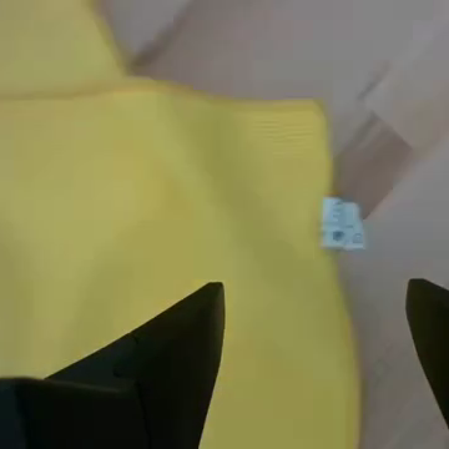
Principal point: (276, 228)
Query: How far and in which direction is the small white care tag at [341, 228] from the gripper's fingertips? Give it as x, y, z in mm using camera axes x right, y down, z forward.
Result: (17, -19, 61)
